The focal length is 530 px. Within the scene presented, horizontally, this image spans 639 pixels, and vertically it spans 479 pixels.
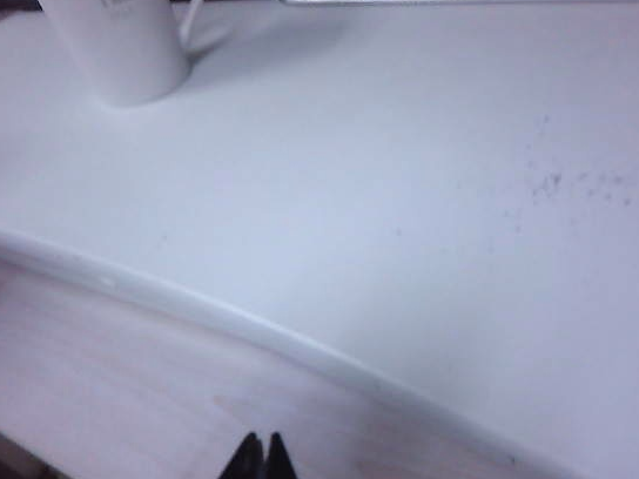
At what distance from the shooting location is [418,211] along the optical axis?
0.228 metres

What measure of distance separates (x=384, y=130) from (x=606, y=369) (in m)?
0.164

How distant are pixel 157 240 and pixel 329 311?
0.100 metres

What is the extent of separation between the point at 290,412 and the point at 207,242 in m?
0.090

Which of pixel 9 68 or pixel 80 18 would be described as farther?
pixel 9 68

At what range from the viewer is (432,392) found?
0.165 meters

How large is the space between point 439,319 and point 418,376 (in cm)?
2.3

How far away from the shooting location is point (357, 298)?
19.9cm

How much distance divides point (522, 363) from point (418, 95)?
0.595 ft

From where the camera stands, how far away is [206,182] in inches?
11.03

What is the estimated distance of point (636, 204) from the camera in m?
0.205

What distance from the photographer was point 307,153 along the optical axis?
0.922 feet

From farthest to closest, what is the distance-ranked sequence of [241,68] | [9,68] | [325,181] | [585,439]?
1. [9,68]
2. [241,68]
3. [325,181]
4. [585,439]

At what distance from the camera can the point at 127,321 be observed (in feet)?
0.781

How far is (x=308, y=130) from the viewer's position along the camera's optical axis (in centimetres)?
29.9

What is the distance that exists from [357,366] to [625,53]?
0.238 meters

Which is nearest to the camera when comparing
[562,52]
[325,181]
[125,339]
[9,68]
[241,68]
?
[125,339]

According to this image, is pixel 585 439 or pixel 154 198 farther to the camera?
pixel 154 198

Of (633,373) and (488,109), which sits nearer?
(633,373)

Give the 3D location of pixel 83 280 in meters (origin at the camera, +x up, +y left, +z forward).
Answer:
(-0.020, 0.114, 0.259)

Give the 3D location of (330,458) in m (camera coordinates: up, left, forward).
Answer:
(-0.070, -0.004, 0.172)

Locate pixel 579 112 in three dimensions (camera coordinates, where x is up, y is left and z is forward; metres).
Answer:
(0.061, -0.125, 0.259)

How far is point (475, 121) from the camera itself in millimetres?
271
